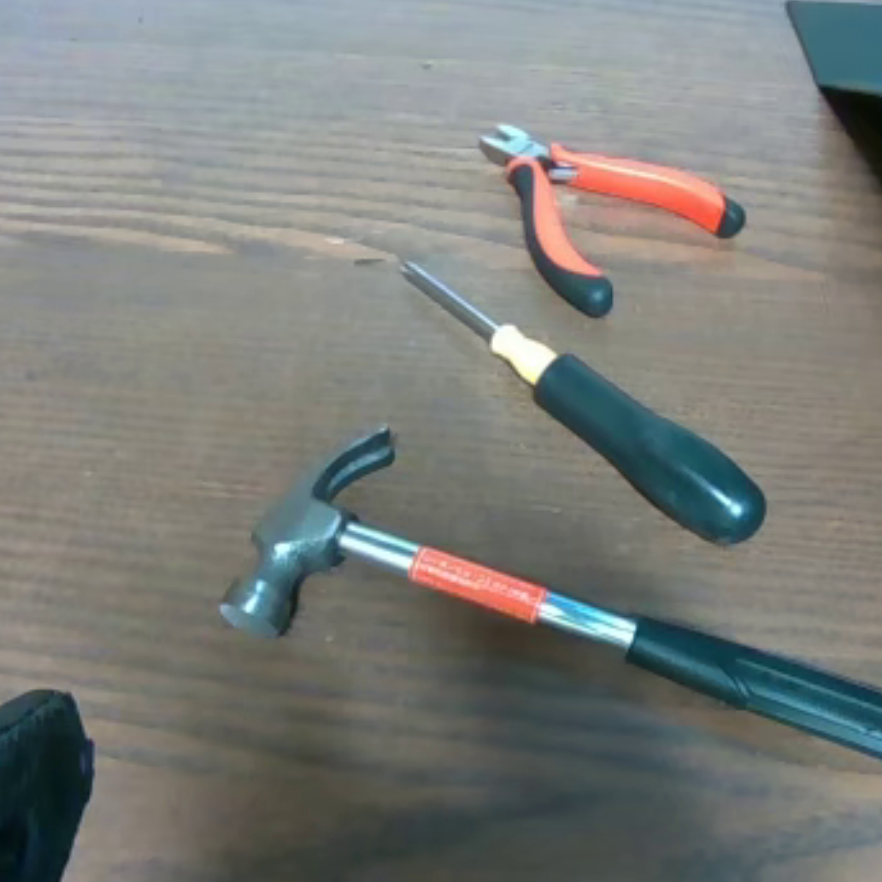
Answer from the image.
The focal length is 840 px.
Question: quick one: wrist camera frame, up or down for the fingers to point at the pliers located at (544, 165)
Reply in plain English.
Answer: To line up on the pliers located at (544, 165), the camera view shows the gripper should go up.

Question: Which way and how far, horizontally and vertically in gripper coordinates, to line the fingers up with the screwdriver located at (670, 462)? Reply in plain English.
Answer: The sideways and vertical offset from the gripper's axis to the screwdriver located at (670, 462) is 4.9 cm to the right and 3.3 cm down.

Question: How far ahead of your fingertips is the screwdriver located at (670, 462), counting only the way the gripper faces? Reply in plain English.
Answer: The axial distance from the jaws to the screwdriver located at (670, 462) is 13.6 cm.

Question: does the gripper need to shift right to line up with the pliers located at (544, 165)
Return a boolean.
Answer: true

